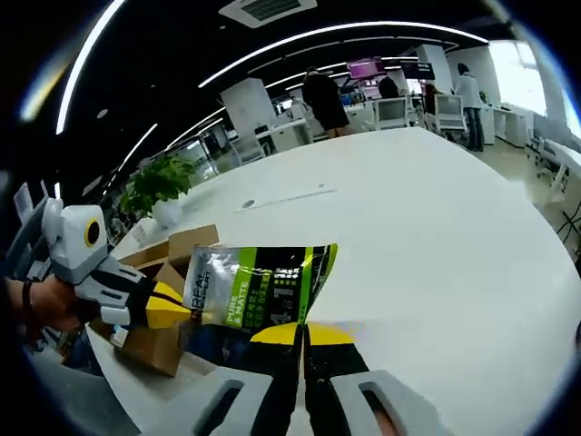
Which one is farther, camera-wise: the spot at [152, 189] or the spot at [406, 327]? The spot at [152, 189]
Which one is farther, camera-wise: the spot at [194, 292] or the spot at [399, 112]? The spot at [399, 112]
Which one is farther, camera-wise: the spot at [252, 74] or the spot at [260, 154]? The spot at [252, 74]
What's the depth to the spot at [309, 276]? 5.8 in
